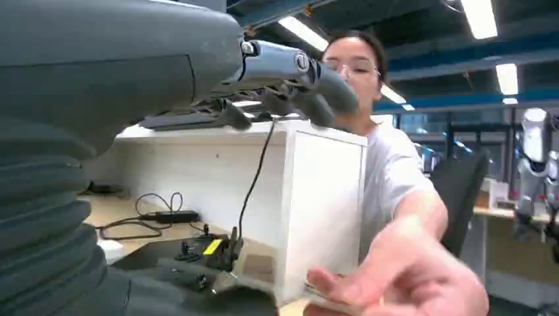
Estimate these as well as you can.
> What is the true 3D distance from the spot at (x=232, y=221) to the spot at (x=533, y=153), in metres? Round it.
1.76 m or so.
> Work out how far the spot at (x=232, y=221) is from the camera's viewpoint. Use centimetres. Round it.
I'd say 77 cm.
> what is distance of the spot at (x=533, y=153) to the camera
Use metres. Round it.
Roughly 1.57 m.
